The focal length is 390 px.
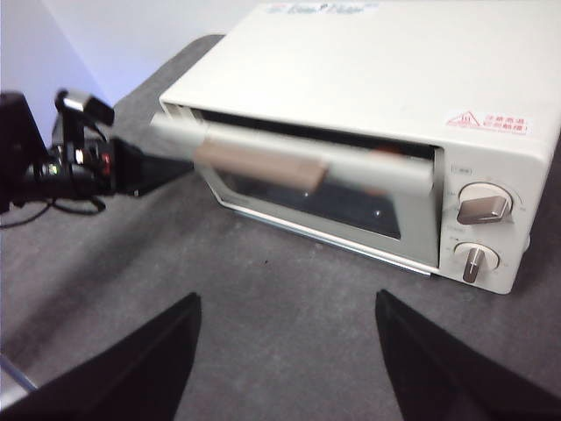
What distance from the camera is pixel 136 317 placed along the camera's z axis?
1.591 feet

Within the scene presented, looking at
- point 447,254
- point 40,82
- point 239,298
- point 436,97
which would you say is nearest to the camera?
point 436,97

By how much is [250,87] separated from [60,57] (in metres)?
1.291

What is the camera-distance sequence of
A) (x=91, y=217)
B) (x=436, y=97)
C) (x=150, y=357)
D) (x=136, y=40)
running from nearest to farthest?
(x=150, y=357) → (x=436, y=97) → (x=91, y=217) → (x=136, y=40)

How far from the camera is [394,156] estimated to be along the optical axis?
30.6cm

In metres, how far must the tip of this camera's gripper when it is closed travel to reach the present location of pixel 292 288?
0.339

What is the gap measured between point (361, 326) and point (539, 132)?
0.244 m

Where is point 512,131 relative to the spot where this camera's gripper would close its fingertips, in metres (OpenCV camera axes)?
(0.146, -0.081, 0.137)

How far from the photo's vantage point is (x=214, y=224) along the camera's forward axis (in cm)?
55.6

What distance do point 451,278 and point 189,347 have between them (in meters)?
0.335

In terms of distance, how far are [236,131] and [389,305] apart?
28.8cm

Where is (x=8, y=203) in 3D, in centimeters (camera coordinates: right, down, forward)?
(-27.9, -0.5, 39.6)

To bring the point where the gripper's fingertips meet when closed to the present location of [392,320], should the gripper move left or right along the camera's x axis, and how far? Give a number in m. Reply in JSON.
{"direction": "right", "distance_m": 0.026}

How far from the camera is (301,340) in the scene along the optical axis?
0.413 metres

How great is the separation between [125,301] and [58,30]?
1231 mm

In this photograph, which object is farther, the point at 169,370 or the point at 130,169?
the point at 130,169

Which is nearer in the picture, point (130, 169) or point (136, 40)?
point (130, 169)

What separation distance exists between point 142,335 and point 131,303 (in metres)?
0.449

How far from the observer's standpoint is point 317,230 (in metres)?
0.465

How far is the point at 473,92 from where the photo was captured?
29.3 cm

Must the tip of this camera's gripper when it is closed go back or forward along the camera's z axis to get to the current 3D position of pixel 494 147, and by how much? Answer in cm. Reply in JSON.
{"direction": "forward", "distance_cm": 13.2}

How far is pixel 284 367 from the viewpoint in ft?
1.310

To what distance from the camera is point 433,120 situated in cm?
28.5

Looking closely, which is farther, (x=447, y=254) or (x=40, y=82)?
(x=40, y=82)

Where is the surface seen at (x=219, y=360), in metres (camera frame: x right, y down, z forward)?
(-0.072, 0.161, 0.422)

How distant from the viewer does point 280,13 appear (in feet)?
1.544

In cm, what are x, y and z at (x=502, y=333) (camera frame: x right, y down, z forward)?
(19.9, 11.5, 36.8)
